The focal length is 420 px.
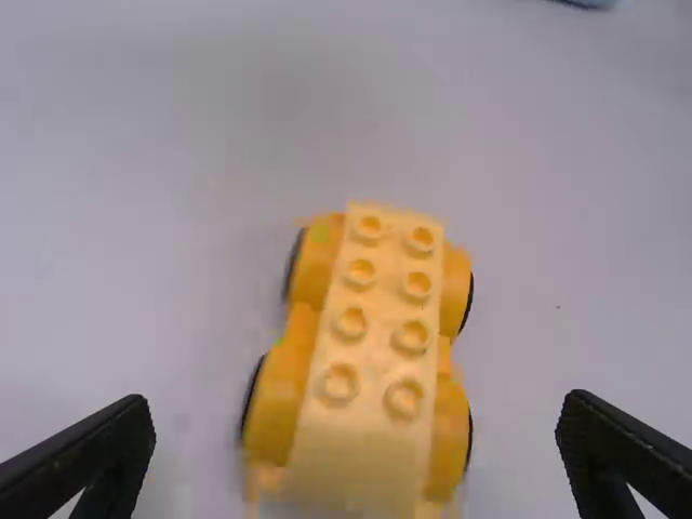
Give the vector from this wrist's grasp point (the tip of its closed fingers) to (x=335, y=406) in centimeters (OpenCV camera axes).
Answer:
(-0.5, -0.1, 0.3)

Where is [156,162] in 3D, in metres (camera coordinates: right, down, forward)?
(-0.087, -0.044, 0.183)

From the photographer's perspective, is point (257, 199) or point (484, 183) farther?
point (484, 183)

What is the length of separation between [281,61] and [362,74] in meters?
0.048

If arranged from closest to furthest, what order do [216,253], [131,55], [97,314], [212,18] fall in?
[97,314] → [216,253] → [131,55] → [212,18]

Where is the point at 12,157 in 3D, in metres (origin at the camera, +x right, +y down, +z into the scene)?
(-0.140, -0.044, 0.171)

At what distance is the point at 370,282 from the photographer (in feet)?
0.379

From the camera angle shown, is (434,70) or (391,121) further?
(434,70)

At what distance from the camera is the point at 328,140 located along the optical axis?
21.0cm

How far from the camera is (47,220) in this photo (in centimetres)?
15.7

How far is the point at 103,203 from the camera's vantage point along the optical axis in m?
0.166

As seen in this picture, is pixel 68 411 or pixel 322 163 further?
pixel 322 163

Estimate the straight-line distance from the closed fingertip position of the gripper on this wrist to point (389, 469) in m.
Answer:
0.015

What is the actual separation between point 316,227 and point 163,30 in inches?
7.36

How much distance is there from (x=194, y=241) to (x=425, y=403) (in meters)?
0.109

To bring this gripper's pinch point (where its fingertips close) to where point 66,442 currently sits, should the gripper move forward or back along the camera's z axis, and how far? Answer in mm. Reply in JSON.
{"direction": "back", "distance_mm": 26}

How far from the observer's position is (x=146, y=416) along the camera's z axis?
0.304ft

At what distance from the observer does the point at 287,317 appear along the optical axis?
0.497ft

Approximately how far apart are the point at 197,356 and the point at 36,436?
47mm

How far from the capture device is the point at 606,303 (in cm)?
18.0

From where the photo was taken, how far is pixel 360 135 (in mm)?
216

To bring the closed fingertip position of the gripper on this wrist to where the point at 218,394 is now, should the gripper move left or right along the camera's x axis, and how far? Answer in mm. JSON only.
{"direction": "left", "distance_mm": 43}

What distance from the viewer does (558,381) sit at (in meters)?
0.155

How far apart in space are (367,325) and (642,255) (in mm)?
164

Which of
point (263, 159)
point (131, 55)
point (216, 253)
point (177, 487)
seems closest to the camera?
point (177, 487)

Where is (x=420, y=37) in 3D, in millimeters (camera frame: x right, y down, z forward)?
(44, -155, 286)

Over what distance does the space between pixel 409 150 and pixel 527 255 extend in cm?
7.8
